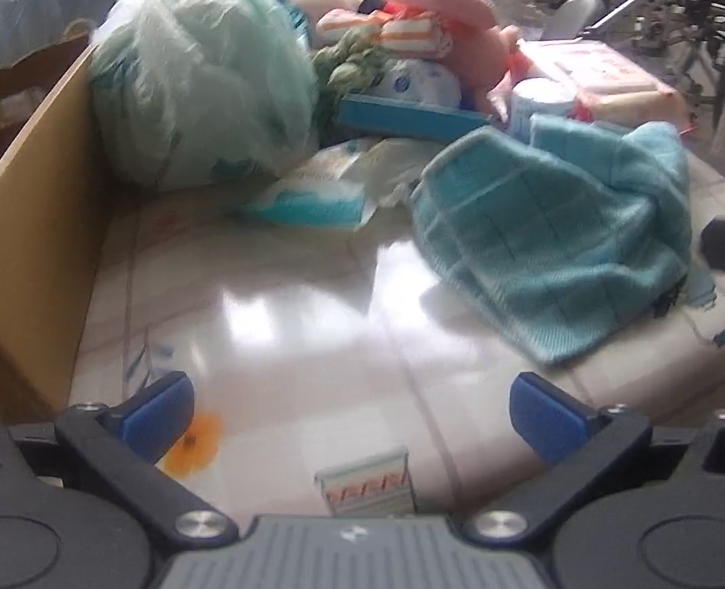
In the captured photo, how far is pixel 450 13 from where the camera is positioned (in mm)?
392

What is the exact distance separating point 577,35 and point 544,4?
478 mm

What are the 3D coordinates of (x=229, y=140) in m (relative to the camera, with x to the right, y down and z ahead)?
(-0.093, -0.107, 0.337)

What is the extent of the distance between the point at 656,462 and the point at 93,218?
382mm

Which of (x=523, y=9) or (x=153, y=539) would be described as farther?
(x=523, y=9)

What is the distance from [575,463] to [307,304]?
0.743 feet

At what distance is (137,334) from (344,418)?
14.1cm

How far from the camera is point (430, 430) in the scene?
0.22 meters

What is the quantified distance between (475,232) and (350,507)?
175mm

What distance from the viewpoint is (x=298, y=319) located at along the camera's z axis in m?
0.28

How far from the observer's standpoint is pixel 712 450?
0.07m

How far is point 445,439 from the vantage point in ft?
0.72

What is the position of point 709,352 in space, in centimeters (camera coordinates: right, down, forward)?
(21.2, 4.0, 25.7)

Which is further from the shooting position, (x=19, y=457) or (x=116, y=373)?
(x=116, y=373)

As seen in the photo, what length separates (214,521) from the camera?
61 millimetres

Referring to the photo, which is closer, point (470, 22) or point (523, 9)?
point (470, 22)

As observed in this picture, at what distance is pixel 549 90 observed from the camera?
0.34 metres

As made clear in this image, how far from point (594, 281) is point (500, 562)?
9.67 inches

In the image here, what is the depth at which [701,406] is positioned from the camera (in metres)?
0.25

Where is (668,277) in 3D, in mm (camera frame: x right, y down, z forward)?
(189, -7, 274)

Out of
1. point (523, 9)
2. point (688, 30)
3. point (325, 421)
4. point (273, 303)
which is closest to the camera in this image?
point (325, 421)

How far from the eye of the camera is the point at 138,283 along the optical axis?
1.033ft

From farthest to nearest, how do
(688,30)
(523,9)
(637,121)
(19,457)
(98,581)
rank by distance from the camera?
(523,9) > (688,30) > (637,121) > (19,457) > (98,581)
